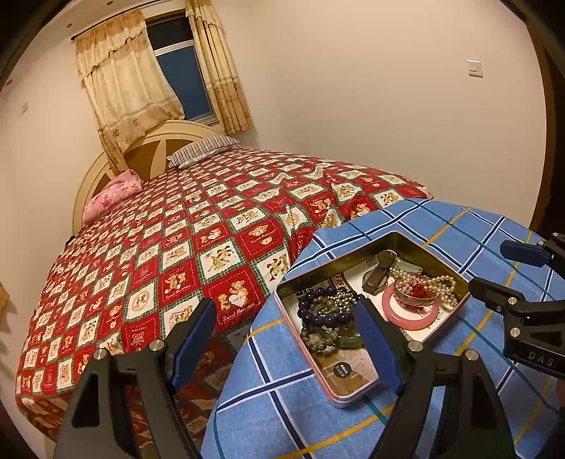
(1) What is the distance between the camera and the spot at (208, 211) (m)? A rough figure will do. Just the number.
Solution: 0.64
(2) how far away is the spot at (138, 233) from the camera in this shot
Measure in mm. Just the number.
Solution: 679
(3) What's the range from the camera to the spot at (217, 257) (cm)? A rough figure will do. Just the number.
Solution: 41
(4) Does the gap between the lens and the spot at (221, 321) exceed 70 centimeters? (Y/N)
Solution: N
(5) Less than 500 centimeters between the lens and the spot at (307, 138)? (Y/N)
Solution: Y
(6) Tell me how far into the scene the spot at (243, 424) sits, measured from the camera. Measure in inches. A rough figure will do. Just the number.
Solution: 6
